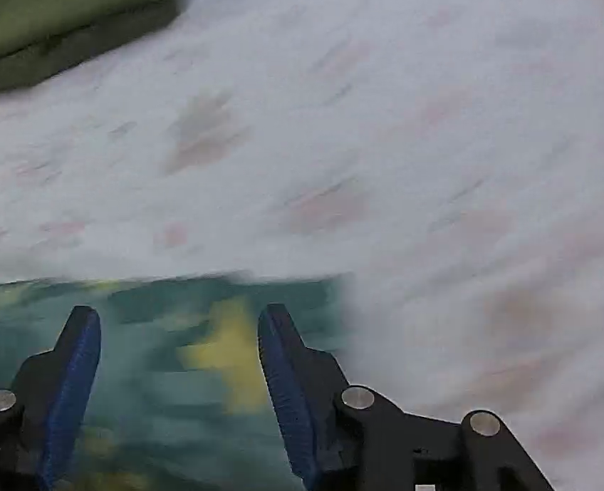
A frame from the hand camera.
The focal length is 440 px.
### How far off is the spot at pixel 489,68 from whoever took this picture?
27.8 cm

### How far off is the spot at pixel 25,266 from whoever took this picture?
27.3 cm

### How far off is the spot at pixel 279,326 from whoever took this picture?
11.1 cm

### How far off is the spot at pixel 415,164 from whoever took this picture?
25.9 cm

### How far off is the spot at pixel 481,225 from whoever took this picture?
23.5 cm

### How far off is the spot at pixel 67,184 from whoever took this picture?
30.4 cm

